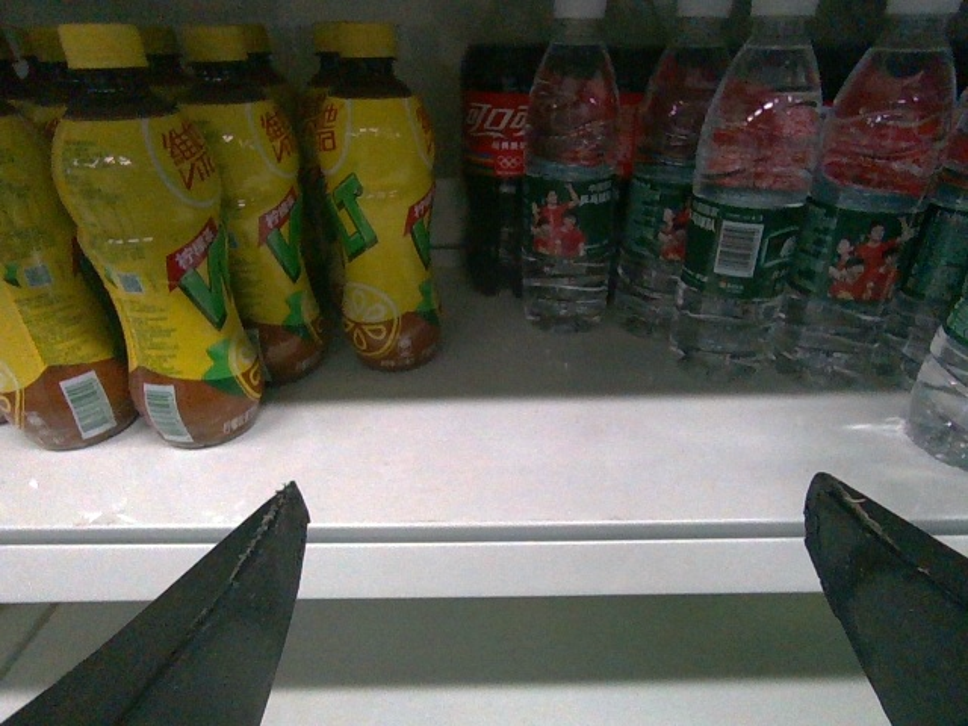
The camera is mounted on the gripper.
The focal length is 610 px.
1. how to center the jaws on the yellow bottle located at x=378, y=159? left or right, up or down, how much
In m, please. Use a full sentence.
To aim the arm at the yellow bottle located at x=378, y=159, jog it 0.071 metres left and 0.006 metres up.
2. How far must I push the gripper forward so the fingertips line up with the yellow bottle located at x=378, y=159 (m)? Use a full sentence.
Counting only the direction the gripper points, the yellow bottle located at x=378, y=159 is ahead of the jaw tips by 0.270 metres.
